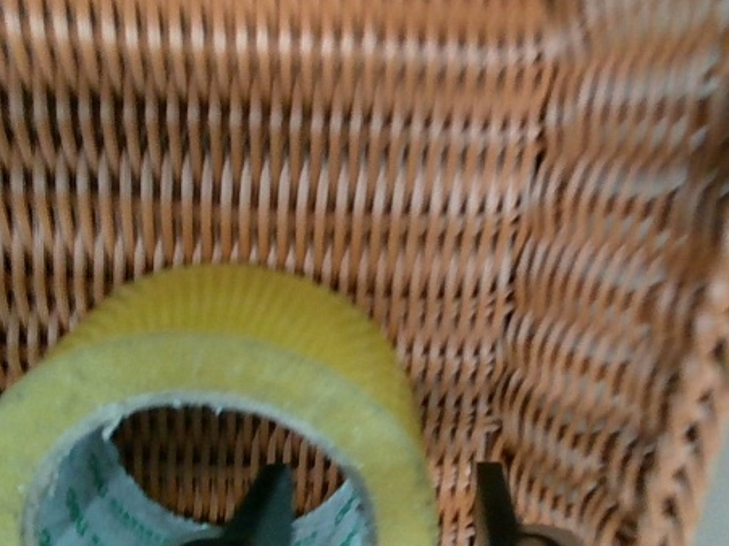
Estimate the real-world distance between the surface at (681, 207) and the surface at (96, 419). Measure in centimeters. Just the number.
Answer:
13.7
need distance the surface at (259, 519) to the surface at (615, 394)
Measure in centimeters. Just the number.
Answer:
8.9
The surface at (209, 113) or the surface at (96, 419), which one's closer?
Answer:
surface at (96, 419)
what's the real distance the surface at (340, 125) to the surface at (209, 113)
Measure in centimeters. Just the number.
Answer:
3.3
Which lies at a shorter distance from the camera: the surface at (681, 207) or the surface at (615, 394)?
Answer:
surface at (681, 207)
